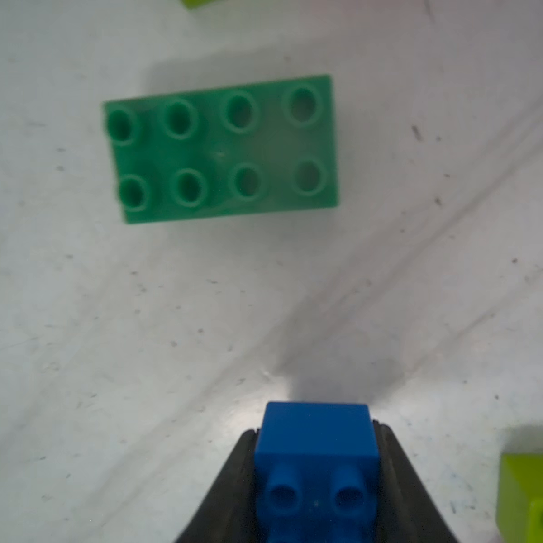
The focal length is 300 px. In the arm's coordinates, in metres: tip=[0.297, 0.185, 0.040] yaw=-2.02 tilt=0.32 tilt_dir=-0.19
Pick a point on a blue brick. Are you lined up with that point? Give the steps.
Blue brick: at (316, 451)
Going straight down, the gripper lands at: (317, 444)
Gap right in the picture ~ 0.001 m
Gap up in the picture ~ 0.009 m, ignoring height (the point only appears below the landing spot because of the viewpoint)
Picture right, in the arm's axes = (cos(yaw), sin(yaw)) = (cos(-2.02), sin(-2.02)) = (-0.434, -0.901)
Picture up, in the arm's axes = (-sin(yaw), cos(yaw)) = (0.901, -0.434)
Move = gap right * picture right + gap up * picture up = 0.001 * (-0.434, -0.901) + 0.009 * (0.901, -0.434) = (0.008, -0.005) m
New position = tip + move = (0.297, 0.185) + (0.008, -0.005) = (0.305, 0.180) m
Length of the move = sqrt(0.008**2 + (-0.005)**2) = 0.009 m
Lined up (within 0.02 m)? 0.009 < 0.02, so yes
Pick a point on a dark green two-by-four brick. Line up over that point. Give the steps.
Dark green two-by-four brick: at (221, 148)
Going straight down, the gripper lands at: (317, 444)
Gap right in the picture ~ -0.027 m
Gap up in the picture ~ 0.083 m
Picture right, in the arm's axes = (cos(yaw), sin(yaw)) = (cos(-2.02), sin(-2.02)) = (-0.434, -0.901)
Picture up, in the arm's axes = (-sin(yaw), cos(yaw)) = (0.901, -0.434)
Move = gap right * picture right + gap up * picture up = -0.027 * (-0.434, -0.901) + 0.083 * (0.901, -0.434) = (0.087, -0.012) m
New position = tip + move = (0.297, 0.185) + (0.087, -0.012) = (0.384, 0.173) m
Length of the move = sqrt(0.087**2 + (-0.012)**2) = 0.088 m
Already lined up (within 0.02 m)? 0.088 >= 0.02, so no
